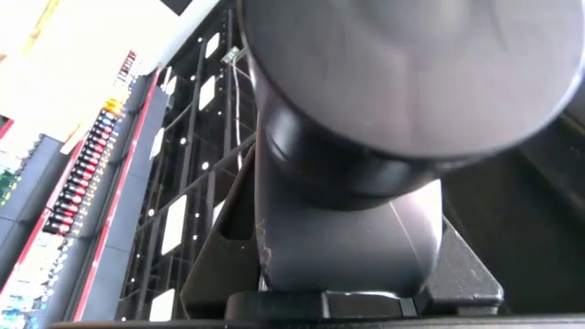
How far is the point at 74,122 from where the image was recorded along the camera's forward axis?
0.819 m
